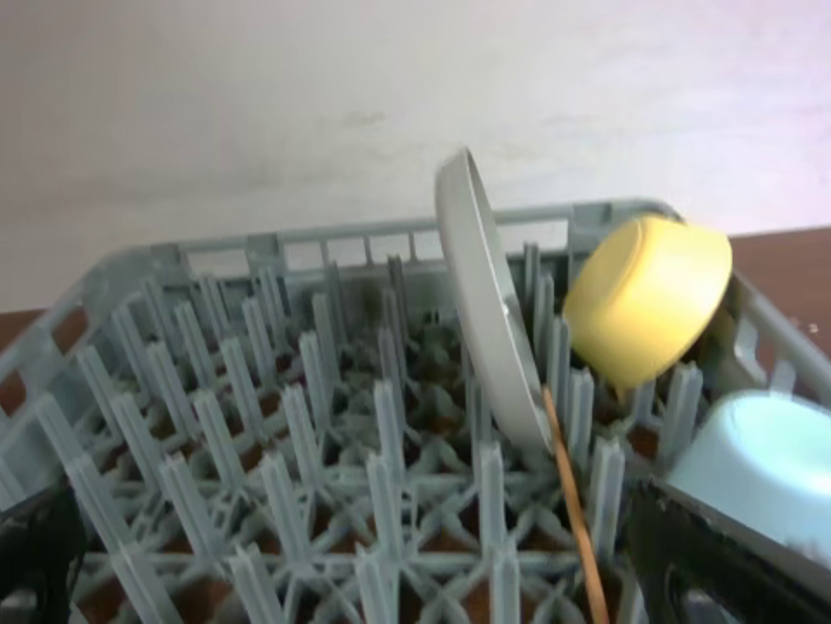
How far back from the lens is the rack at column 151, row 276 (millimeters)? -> about 535 mm
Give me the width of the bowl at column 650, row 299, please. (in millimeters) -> about 107 mm
